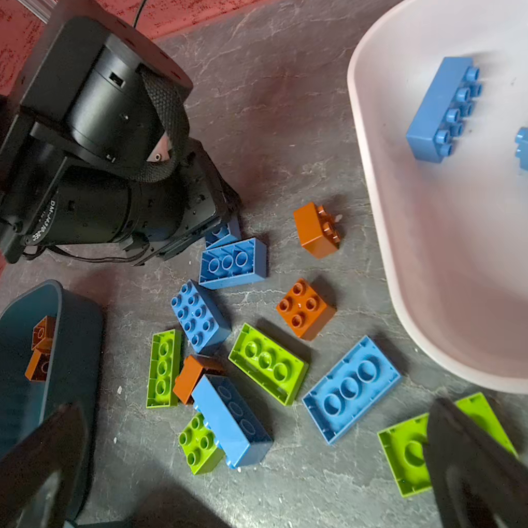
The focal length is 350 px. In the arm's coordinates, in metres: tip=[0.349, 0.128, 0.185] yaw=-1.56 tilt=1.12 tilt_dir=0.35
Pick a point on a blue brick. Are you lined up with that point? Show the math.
Blue brick: pixel (364, 376)
Spot straight below the gripper: (400, 435)
Error right in the image: about -0.016 m
Error up in the image: about 0.032 m
Image right, in the arm's axes = (cos(yaw), sin(yaw)) = (cos(-1.56), sin(-1.56)) = (0.011, -1.000)
Image up, in the arm's axes = (-sin(yaw), cos(yaw)) = (1.000, 0.011)
Move = error right * image right + error up * image up = -0.016 * (0.011, -1.000) + 0.032 * (1.000, 0.011) = (0.032, 0.016) m
Target = tip + move = (0.349, 0.128) + (0.032, 0.016) = (0.381, 0.144) m
Length of the move = sqrt(0.032^2 + 0.016^2) = 0.036 m
Lined up (within 0.02 m)? 0.036 >= 0.02, so no
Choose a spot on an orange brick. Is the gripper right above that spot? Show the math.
Orange brick: pixel (302, 309)
Spot straight below the gripper: (400, 435)
Error right in the image: about -0.051 m
Error up in the image: about 0.080 m
Image right, in the arm's axes = (cos(yaw), sin(yaw)) = (cos(-1.56), sin(-1.56)) = (0.011, -1.000)
Image up, in the arm's axes = (-sin(yaw), cos(yaw)) = (1.000, 0.011)
Move = error right * image right + error up * image up = -0.051 * (0.011, -1.000) + 0.080 * (1.000, 0.011) = (0.079, 0.052) m
Target = tip + move = (0.349, 0.128) + (0.079, 0.052) = (0.428, 0.180) m
Length of the move = sqrt(0.079^2 + 0.052^2) = 0.095 m
Lined up (within 0.02 m)? 0.095 >= 0.02, so no
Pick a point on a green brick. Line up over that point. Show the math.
Green brick: pixel (267, 363)
Spot straight below the gripper: (400, 435)
Error right in the image: about -0.091 m
Error up in the image: about 0.049 m
Image right, in the arm's axes = (cos(yaw), sin(yaw)) = (cos(-1.56), sin(-1.56)) = (0.011, -1.000)
Image up, in the arm's axes = (-sin(yaw), cos(yaw)) = (1.000, 0.011)
Move = error right * image right + error up * image up = -0.091 * (0.011, -1.000) + 0.049 * (1.000, 0.011) = (0.048, 0.092) m
Target = tip + move = (0.349, 0.128) + (0.048, 0.092) = (0.397, 0.220) m
Length of the move = sqrt(0.048^2 + 0.092^2) = 0.104 m
Lined up before moving (within 0.02 m)? 0.104 >= 0.02, so no
